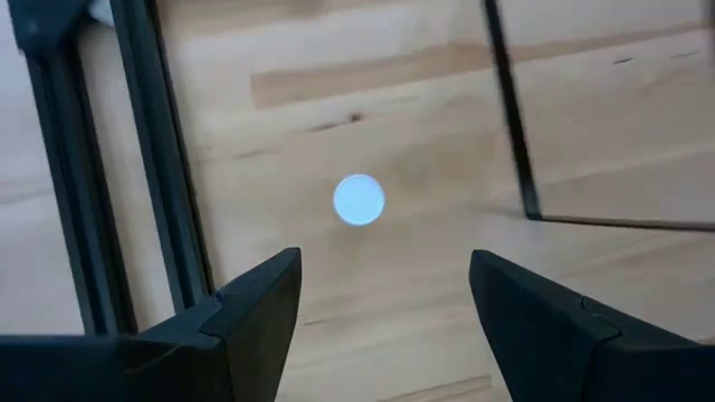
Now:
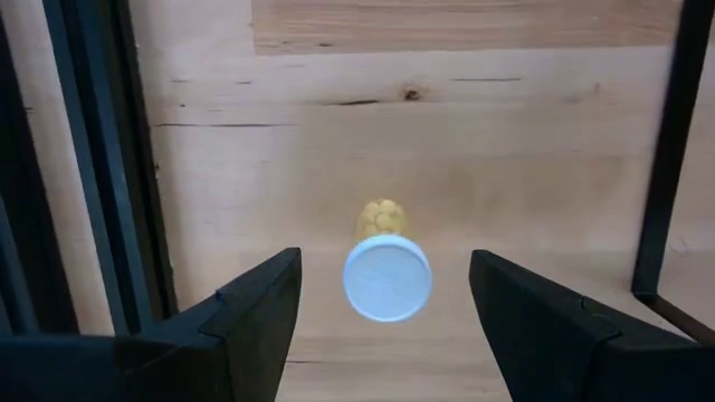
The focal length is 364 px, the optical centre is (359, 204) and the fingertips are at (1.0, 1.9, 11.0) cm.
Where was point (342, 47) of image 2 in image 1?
[309, 97]
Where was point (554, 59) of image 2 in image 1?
[433, 85]
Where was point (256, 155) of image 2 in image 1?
[262, 171]
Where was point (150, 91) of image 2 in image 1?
[190, 144]
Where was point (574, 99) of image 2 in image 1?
[452, 104]
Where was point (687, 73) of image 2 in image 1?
[507, 80]
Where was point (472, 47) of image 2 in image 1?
[385, 85]
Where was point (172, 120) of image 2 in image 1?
[204, 158]
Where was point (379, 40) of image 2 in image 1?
[330, 90]
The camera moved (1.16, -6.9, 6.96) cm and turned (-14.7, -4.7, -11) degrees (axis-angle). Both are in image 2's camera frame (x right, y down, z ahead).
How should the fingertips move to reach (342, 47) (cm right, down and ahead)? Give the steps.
Match in image 1: (309, 97)
Lens distortion: small
With the camera's turn undone = (309, 97) rotated by (14.7, 4.7, 11) degrees = (368, -20)
Shift in y = -20 − 47 = -67 px
Pixels from centre = -20 − 204 = -224 px
Depth = (focal length × move down − pixels from centre × move ahead) ÷ shift = (364 × (-6.9) − (-224) × 6.96) ÷ (-67) = (-2511.6 − (-1559.04)) ÷ (-67) = -952.56 ÷ (-67) = 14.2 cm
Right of the camera = (x − centre x) × depth ÷ focal length = (342 − 359) × 14.2 ÷ 364 = -0.7 cm
Down from the camera = (y − centre y) × depth ÷ focal length = (47 − 204) × 14.2 ÷ 364 = -6.1 cm
Offset = (right, down, depth) − fingertips = (-0.7, -6.1, 14.2) − (1.0, 1.9, 11.0) = (-1.7, -8.0, 3.2) cm
Between the fingers? no
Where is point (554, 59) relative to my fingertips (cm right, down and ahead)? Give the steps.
Match in image 1: (433, 85)
Lens distortion: small
With the camera's turn undone = (433, 85) rotated by (14.7, 4.7, 11) degrees = (511, -12)
Shift in y = -12 − 59 = -71 px
Pixels from centre = -12 − 204 = -216 px
Depth = (focal length × move down − pixels from centre × move ahead) ÷ shift = (364 × (-6.9) − (-216) × 6.96) ÷ (-71) = (-2511.6 − (-1503.36)) ÷ (-71) = -1008.24 ÷ (-71) = 14.2 cm
Right of the camera = (x − centre x) × depth ÷ focal length = (554 − 359) × 14.2 ÷ 364 = 7.6 cm
Down from the camera = (y − centre y) × depth ÷ focal length = (59 − 204) × 14.2 ÷ 364 = -5.7 cm
Offset = (right, down, depth) − fingertips = (7.6, -5.7, 14.2) − (1.0, 1.9, 11.0) = (6.6, -7.6, 3.2) cm
Between the fingers? no
